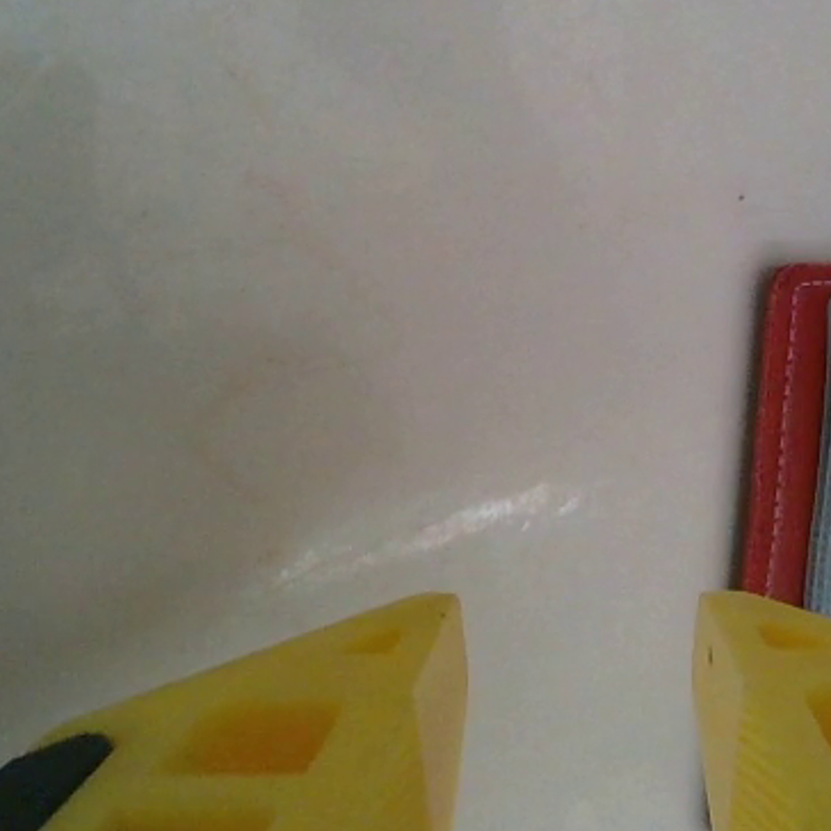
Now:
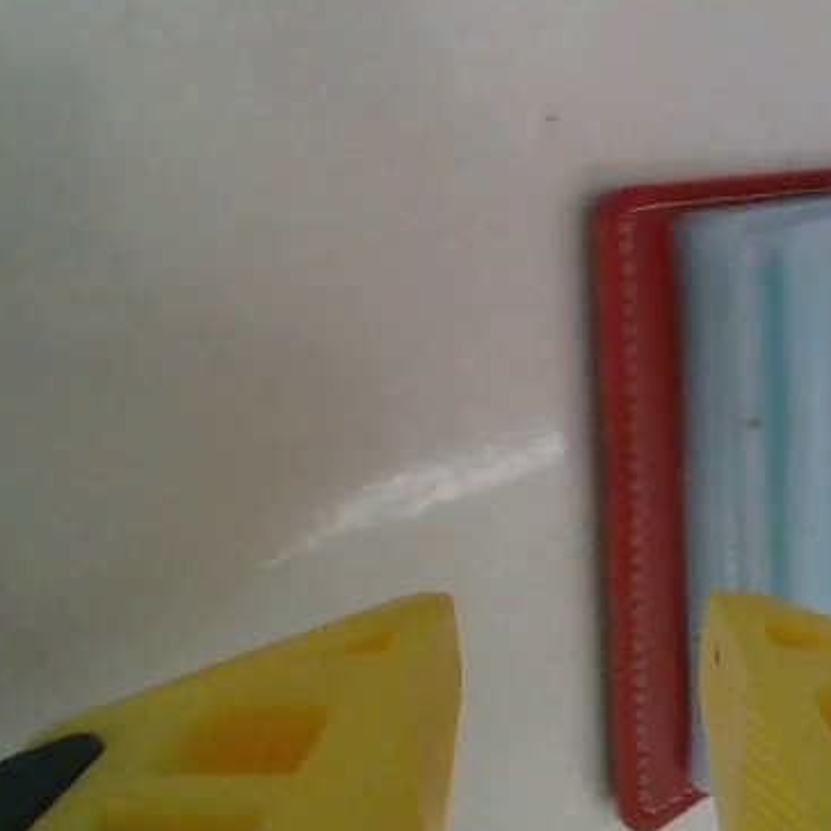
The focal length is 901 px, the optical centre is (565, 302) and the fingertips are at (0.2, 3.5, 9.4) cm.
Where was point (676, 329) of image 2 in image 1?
[824, 393]
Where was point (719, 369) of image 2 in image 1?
out of view
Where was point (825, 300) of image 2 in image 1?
out of view
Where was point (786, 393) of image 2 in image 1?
out of view
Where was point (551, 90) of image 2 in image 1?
[739, 173]
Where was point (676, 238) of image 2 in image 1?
out of view
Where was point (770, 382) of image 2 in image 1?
out of view
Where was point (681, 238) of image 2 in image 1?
out of view
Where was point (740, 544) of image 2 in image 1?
out of view
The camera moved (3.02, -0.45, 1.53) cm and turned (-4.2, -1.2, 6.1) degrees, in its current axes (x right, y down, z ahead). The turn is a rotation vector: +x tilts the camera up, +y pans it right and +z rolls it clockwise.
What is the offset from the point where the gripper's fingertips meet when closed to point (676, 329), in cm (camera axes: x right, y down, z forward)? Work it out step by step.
In image 1: (824, 393)
Lens distortion: small
Corrected for the turn = (824, 393) rotated by (4.2, 1.2, -6.1) degrees = (848, 298)
Parallax in x = 848 - 676 = 172 px
Pixels from centre = 848 - 565 = 283 px
Depth = (focal length * move right - pixels from centre * move ahead) / parallax = (901 * 3.02 - 283 * 1.53) / 172 = (2721.02 - 432.99) / 172 = 2288.03 / 172 = 13.3 cm
Right of the camera = (x - centre x) * depth / focal length = (676 - 565) * 13.3 / 901 = 1.6 cm
Down from the camera = (y - centre y) * depth / focal length = (329 - 302) * 13.3 / 901 = 0.4 cm
From the fingertips = (right, down, depth) - fingertips = (1.6, 0.4, 13.3) - (0.2, 3.5, 9.4) = (1.4, -3.1, 3.9) cm
Would closing now pinch that exact spot? no
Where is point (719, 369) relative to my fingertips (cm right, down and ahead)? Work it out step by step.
In image 1: out of view, so can't triangulate
Estimated depth ~ 12.8 cm
Right of the camera = (x - centre x) * depth / focal length = (719 - 565) * 12.8 / 901 = 2.2 cm
Down from the camera = (y - centre y) * depth / focal length = (369 - 302) * 12.8 / 901 = 1.0 cm
From the fingertips = (right, down, depth) - fingertips = (2.2, 1.0, 12.8) - (0.2, 3.5, 9.4) = (2.0, -2.5, 3.4) cm
Would closing now pinch that exact spot? no
